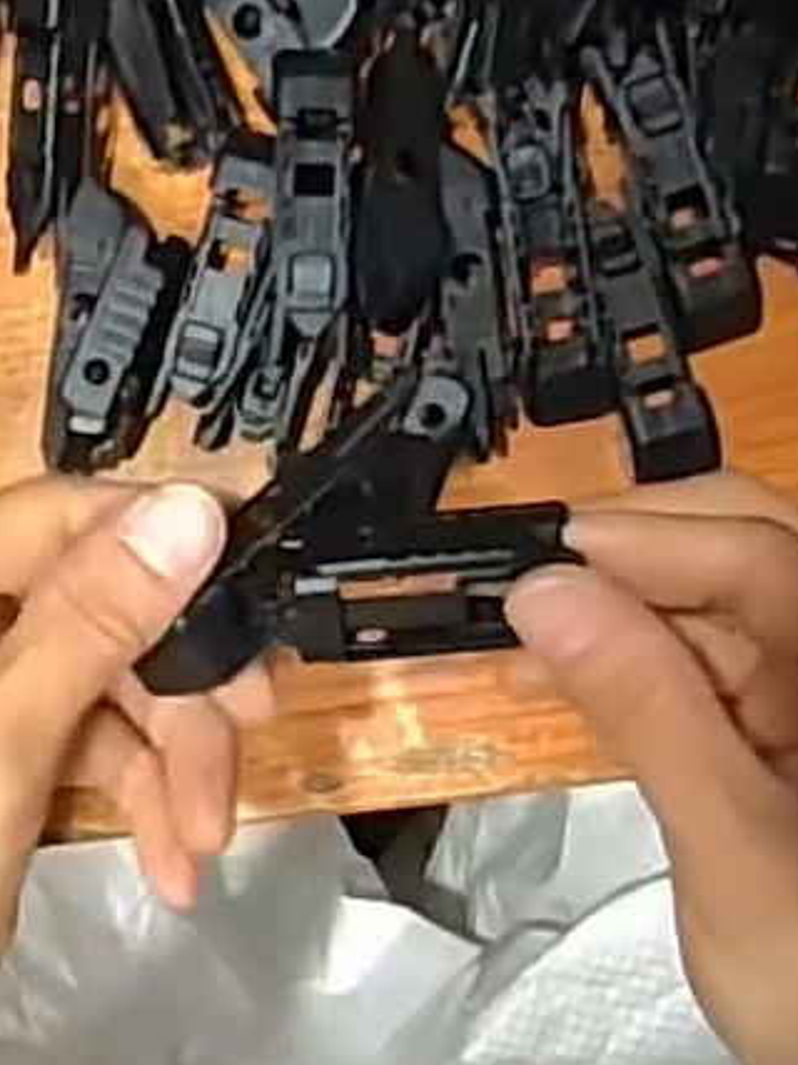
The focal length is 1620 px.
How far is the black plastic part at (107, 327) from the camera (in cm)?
35.6
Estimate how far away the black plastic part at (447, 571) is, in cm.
26.2
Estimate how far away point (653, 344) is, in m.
0.34
